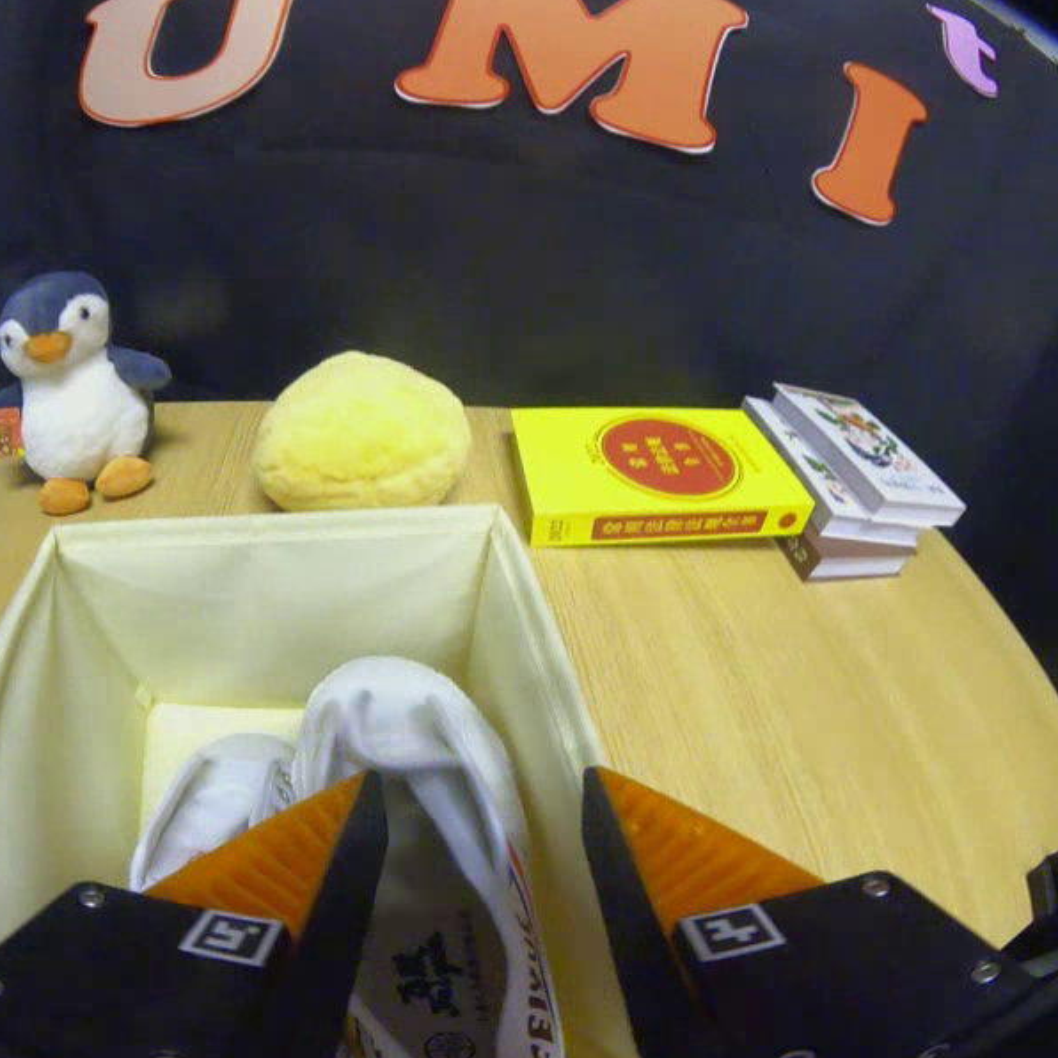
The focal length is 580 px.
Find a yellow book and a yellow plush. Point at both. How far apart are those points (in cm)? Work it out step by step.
Yellow book: pixel (639, 473), depth ≈ 48.1 cm
Yellow plush: pixel (363, 437), depth ≈ 38.4 cm
Gap across the image ≈ 21.7 cm
Depth gap = 48.1 - 38.4 = 9.7 cm
Distance = √(gap across the image² + depth gap²) = √(21.7² + 9.7²) = 23.8 cm
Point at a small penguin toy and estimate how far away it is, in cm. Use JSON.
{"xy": [86, 384], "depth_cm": 37.4}
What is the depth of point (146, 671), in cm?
26.3
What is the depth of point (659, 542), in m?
0.49
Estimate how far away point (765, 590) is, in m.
0.47
